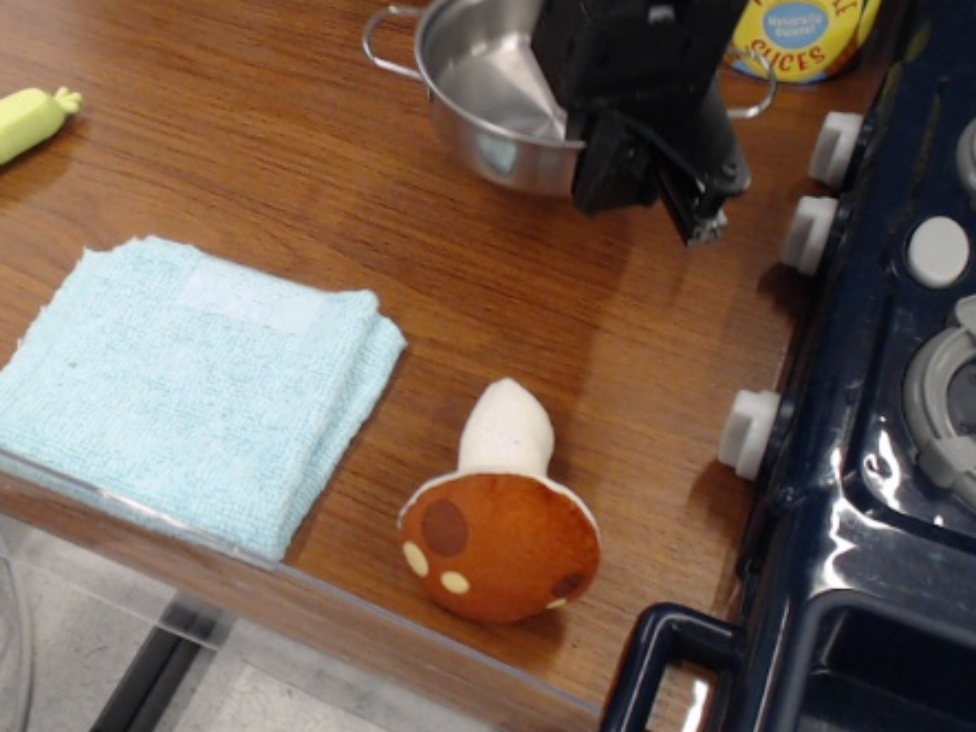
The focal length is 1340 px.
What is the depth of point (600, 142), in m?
0.402
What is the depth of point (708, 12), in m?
0.355
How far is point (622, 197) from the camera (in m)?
0.427
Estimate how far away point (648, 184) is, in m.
0.425
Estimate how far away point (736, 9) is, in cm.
35.8
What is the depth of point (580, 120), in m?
0.421
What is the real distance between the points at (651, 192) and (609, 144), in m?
0.038
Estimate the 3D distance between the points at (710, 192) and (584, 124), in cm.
6.4
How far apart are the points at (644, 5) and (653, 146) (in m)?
0.057
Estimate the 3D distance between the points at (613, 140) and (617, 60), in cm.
3.7
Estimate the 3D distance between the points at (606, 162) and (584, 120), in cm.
2.6
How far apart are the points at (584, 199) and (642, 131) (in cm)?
4.0
